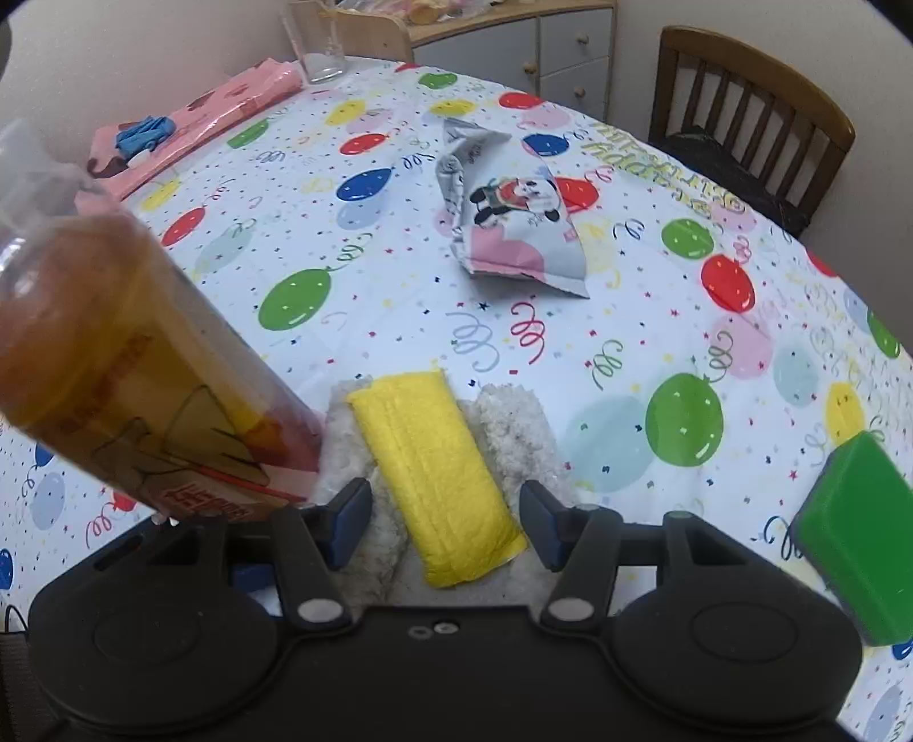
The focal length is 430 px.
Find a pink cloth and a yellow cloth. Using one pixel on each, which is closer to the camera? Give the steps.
Pink cloth: pixel (271, 81), depth ≈ 38.9 cm
Yellow cloth: pixel (464, 532), depth ≈ 14.3 cm
Depths: 14.3 < 38.9
Answer: yellow cloth
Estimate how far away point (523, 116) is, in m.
0.314
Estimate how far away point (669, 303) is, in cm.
20.7
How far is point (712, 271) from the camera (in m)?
0.215
